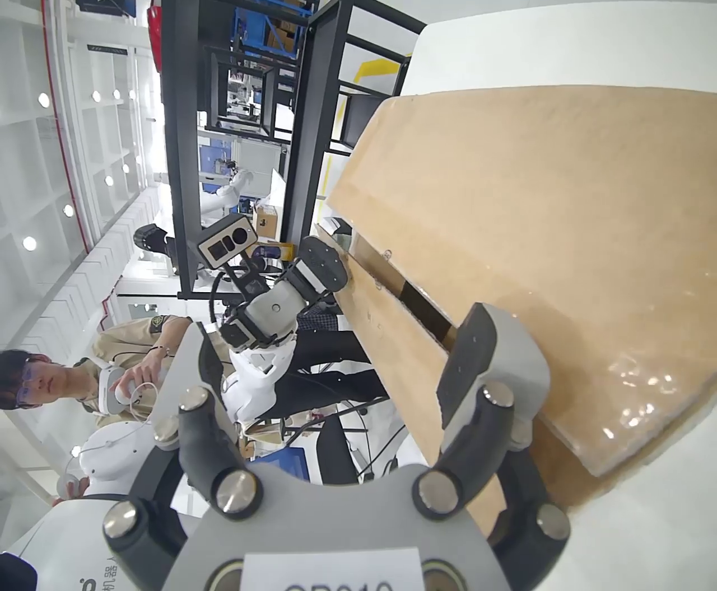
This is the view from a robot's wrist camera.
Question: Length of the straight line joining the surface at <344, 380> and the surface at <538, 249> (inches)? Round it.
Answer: 41 in

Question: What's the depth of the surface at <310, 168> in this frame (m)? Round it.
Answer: 0.73 m

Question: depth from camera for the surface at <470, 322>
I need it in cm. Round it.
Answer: 9 cm

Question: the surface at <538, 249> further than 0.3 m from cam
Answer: Nope

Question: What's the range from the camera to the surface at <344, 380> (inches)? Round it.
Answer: 43 in

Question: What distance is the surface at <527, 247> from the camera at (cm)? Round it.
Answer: 12 cm

